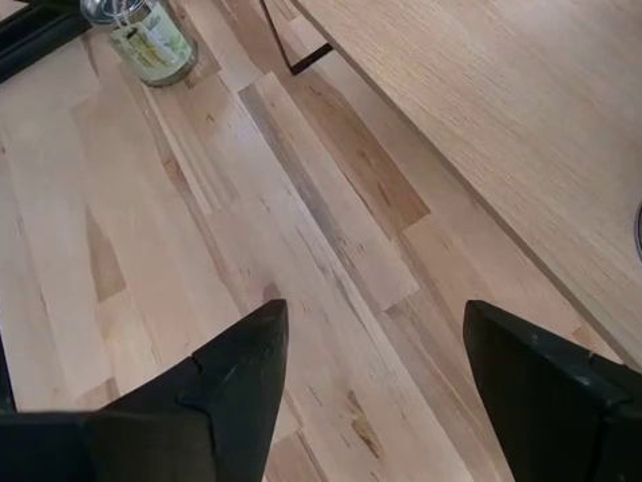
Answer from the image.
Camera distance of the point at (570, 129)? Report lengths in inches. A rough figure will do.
8 inches
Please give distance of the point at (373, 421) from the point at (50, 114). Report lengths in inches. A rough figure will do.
20 inches
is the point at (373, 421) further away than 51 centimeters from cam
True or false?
false
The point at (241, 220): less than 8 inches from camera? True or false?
false
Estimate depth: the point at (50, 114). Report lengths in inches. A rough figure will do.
21 inches
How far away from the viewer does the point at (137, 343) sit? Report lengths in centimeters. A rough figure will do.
39 centimeters
